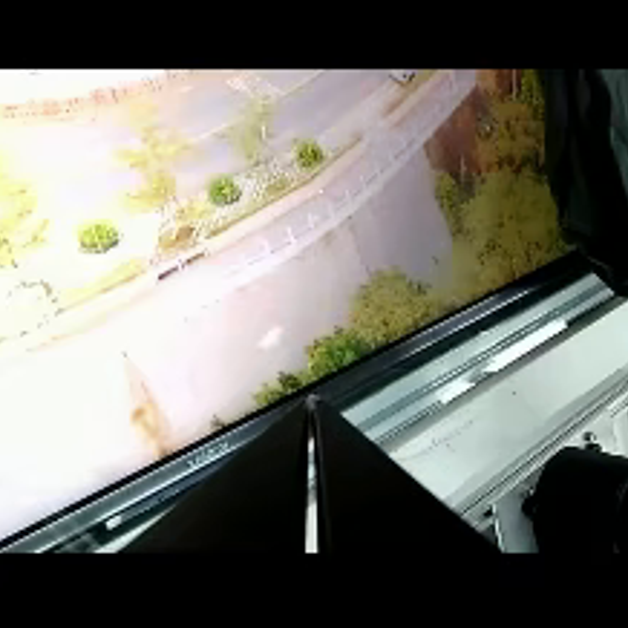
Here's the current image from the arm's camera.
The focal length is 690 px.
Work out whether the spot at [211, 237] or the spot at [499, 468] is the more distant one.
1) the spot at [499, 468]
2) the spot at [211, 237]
1
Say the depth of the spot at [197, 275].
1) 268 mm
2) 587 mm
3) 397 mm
3
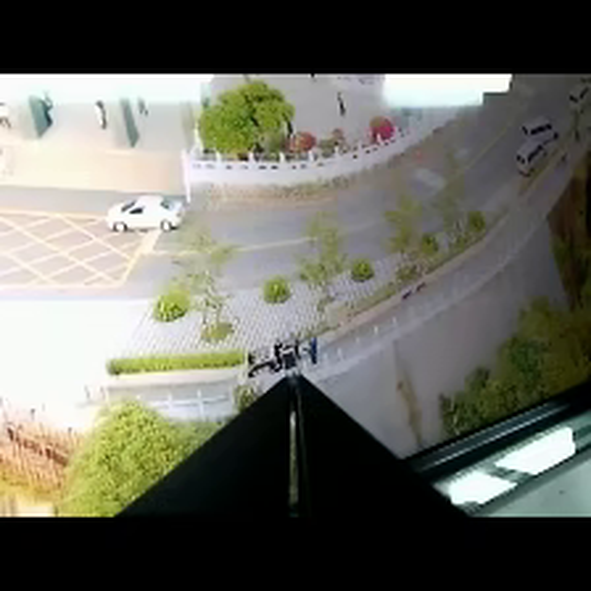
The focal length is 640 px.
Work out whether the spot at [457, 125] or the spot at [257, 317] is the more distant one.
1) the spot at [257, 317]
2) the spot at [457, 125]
2
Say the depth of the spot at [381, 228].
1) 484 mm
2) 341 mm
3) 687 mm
1
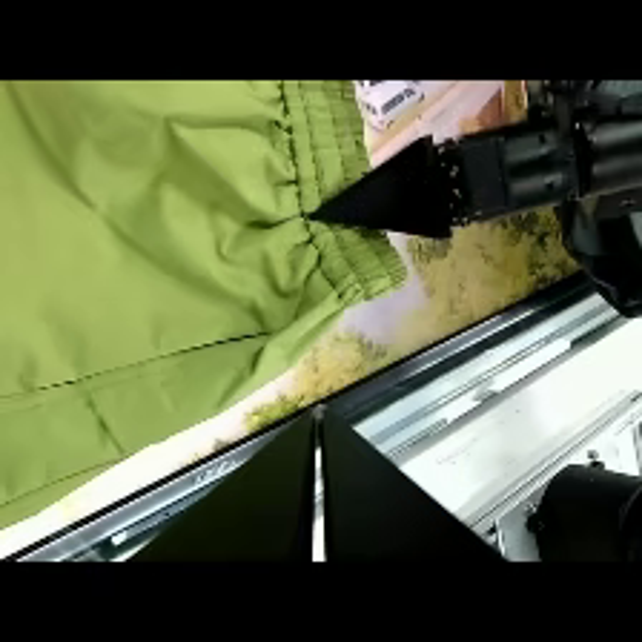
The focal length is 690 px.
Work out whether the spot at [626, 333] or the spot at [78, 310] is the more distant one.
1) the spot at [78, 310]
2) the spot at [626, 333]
2
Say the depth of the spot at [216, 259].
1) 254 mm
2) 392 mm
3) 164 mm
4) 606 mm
2
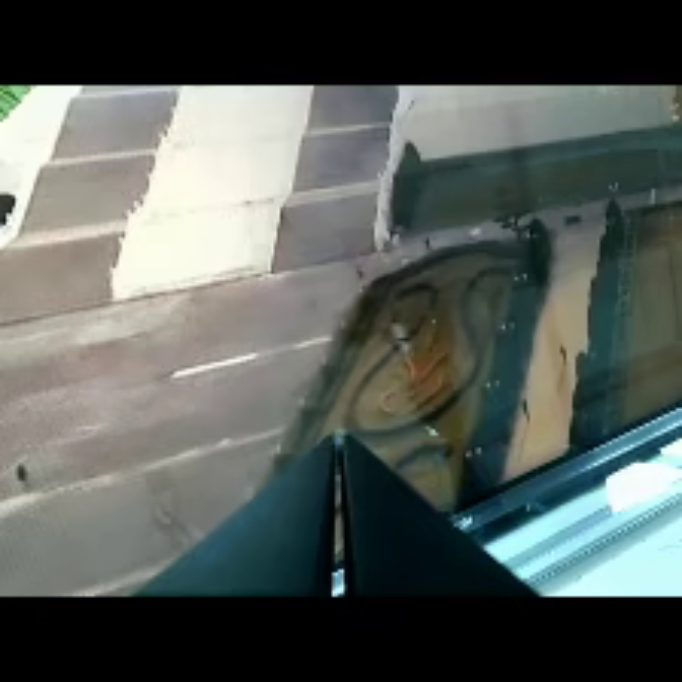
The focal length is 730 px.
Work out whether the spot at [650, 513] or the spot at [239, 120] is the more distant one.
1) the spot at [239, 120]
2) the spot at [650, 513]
2
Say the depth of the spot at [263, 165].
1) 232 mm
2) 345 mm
2
